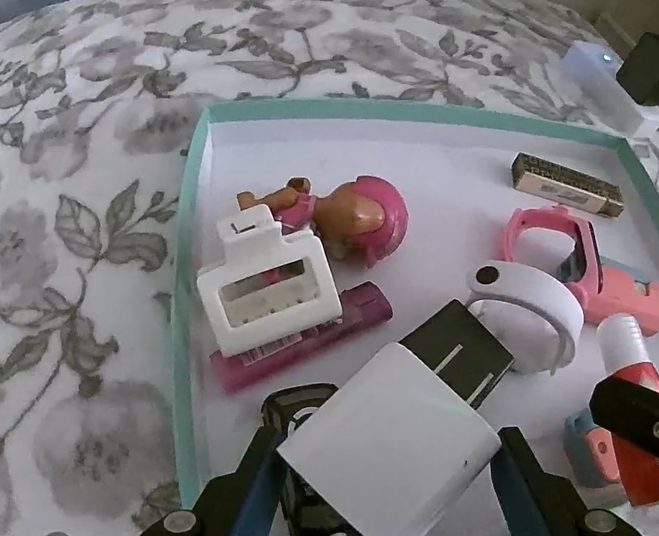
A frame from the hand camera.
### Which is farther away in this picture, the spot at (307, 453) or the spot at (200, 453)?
In terms of distance to the camera, between the spot at (307, 453) and the spot at (200, 453) the larger belongs to the spot at (200, 453).

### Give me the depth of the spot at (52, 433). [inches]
The spot at (52, 433) has a depth from the camera of 6 inches.

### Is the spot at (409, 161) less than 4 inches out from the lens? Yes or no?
no

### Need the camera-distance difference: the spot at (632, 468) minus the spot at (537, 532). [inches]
Depth-wise, the spot at (632, 468) exceeds the spot at (537, 532) by 2 inches.

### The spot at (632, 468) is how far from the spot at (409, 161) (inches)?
The direct distance between the spot at (409, 161) and the spot at (632, 468) works out to 8 inches.

